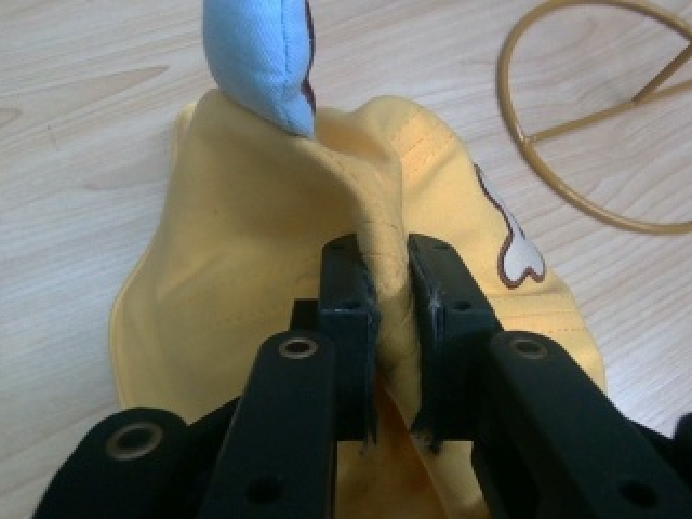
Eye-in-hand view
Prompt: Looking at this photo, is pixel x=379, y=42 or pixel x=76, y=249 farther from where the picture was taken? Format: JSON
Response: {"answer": "pixel x=379, y=42"}

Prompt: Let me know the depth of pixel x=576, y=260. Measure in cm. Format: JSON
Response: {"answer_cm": 23.8}

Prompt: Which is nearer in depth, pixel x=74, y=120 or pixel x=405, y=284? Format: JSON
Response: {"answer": "pixel x=405, y=284"}

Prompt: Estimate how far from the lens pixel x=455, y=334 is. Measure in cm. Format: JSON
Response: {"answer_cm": 7.9}

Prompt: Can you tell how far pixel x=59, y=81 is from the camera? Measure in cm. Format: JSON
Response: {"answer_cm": 23.0}

